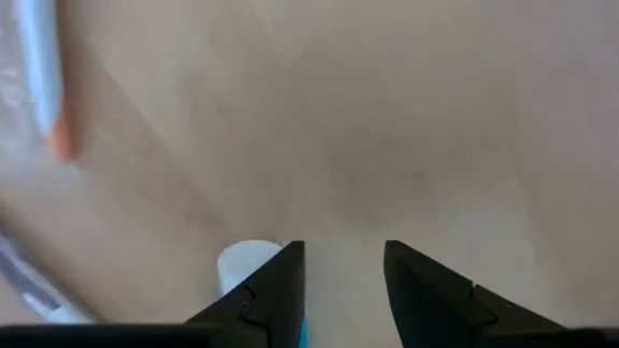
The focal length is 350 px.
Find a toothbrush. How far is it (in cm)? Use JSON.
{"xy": [48, 81], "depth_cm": 11.2}
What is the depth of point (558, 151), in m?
0.113
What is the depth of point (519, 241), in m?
0.129
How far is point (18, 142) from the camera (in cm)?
12.5
